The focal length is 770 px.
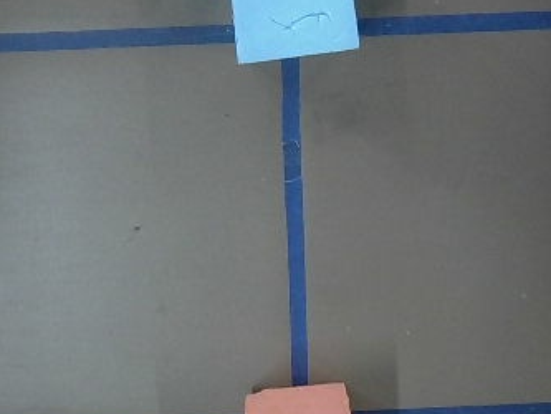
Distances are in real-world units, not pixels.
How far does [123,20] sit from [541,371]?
327 mm

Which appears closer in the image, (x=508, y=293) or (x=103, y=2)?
(x=103, y=2)

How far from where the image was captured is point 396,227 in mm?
454

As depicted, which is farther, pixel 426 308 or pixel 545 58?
pixel 426 308

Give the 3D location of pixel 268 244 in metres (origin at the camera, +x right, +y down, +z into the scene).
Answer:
(-0.004, 0.022, 0.456)

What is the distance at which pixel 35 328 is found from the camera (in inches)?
18.45

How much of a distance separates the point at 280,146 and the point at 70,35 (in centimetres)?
13.1

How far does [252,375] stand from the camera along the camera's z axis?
47.5 cm

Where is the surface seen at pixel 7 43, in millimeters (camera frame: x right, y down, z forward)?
(-148, -90, 430)

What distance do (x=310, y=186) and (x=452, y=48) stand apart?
111 millimetres

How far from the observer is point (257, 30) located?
370mm

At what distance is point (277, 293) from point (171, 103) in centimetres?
12.9

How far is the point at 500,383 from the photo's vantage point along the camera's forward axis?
47.7 centimetres

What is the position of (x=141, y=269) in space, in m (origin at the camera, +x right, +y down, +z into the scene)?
(-0.080, 0.037, 0.460)

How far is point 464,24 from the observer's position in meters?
0.427

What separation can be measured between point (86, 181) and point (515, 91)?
0.821ft

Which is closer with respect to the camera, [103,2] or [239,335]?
[103,2]

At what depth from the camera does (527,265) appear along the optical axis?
1.505ft

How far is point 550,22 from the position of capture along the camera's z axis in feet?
1.399

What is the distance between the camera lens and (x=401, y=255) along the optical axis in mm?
458

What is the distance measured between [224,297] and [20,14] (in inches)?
7.75
